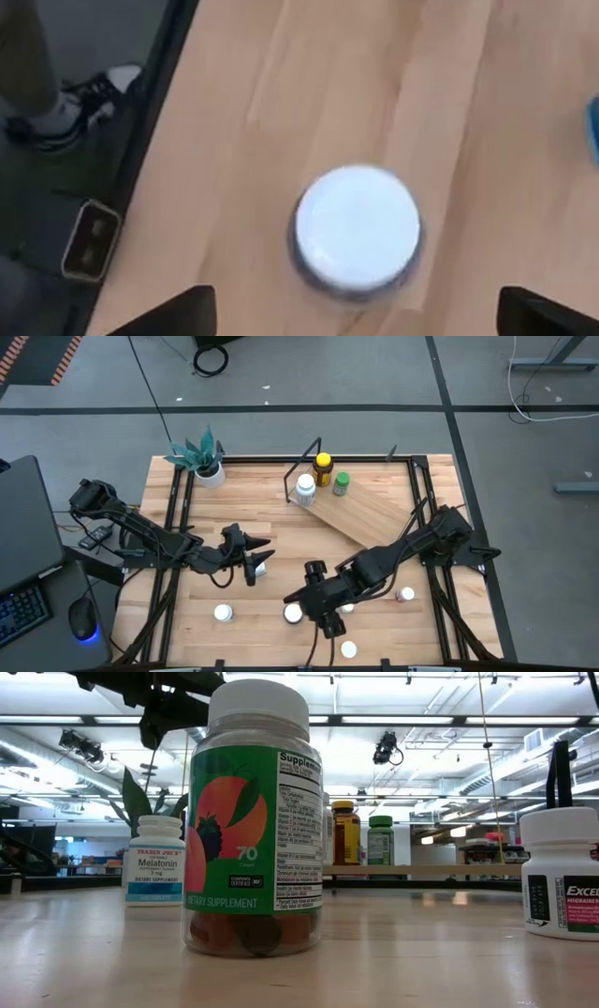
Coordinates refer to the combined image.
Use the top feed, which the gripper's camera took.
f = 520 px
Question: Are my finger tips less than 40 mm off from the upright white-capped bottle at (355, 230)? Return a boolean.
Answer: false

